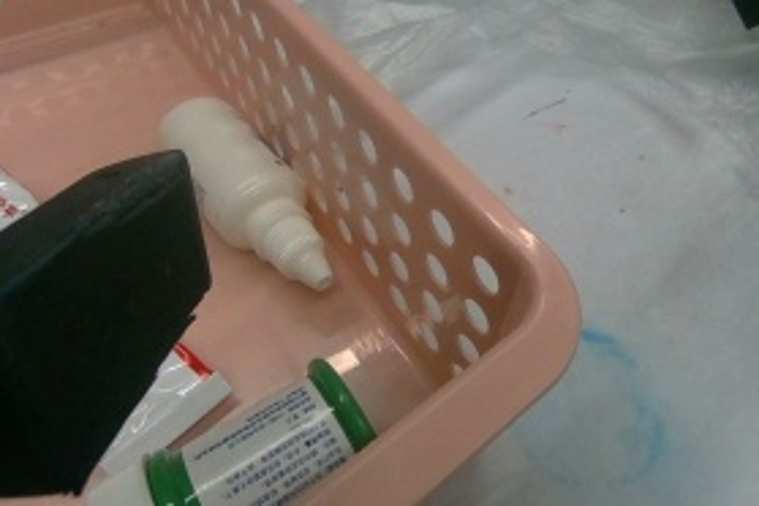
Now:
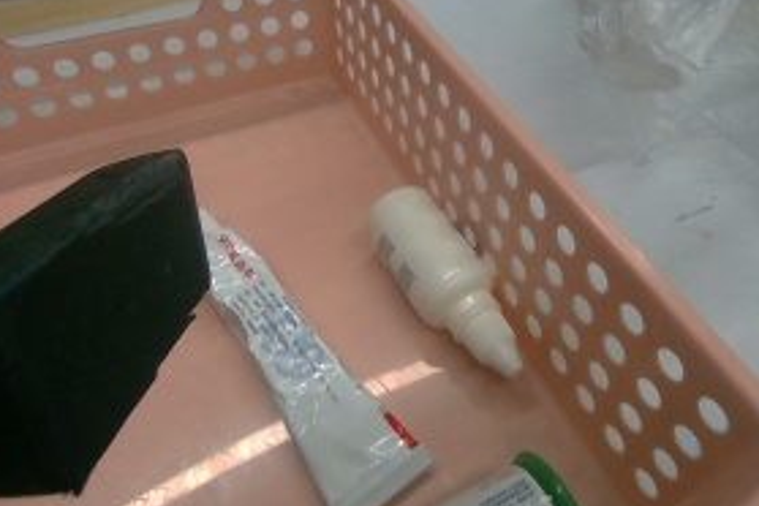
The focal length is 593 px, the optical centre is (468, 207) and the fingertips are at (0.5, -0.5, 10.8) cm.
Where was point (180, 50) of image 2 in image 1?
out of view
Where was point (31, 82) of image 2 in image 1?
out of view
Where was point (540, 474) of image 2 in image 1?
[322, 382]
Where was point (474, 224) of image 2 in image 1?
[277, 129]
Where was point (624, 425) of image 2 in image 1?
[431, 318]
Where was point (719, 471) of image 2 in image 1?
[499, 334]
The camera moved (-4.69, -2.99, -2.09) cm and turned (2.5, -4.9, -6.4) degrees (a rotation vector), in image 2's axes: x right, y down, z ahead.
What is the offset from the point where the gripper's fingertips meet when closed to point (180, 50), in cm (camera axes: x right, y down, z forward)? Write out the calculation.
Match in image 1: out of view, so can't triangulate
Estimated depth ≈ 27.4 cm
Right of the camera = (x - centre x) * depth / focal length = (180 - 468) * 27.4 / 593 = -13.3 cm
Down from the camera = (y - centre y) * depth / focal length = (50 - 207) * 27.4 / 593 = -7.3 cm
From the fingertips = (right, down, depth) - fingertips = (-13.3, -7.3, 27.4) - (0.5, -0.5, 10.8) = (-13.8, -6.8, 16.6) cm
Would closing now pinch that exact spot? no
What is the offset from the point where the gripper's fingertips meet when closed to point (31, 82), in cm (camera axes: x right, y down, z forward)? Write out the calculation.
Match in image 1: out of view, so can't triangulate
Estimated depth ≈ 25.0 cm
Right of the camera ≈ -18.7 cm
Down from the camera ≈ -5.3 cm
From the fingertips = (right, down, depth) - fingertips = (-18.7, -5.3, 25.0) - (0.5, -0.5, 10.8) = (-19.2, -4.8, 14.2) cm
Would closing now pinch that exact spot? no
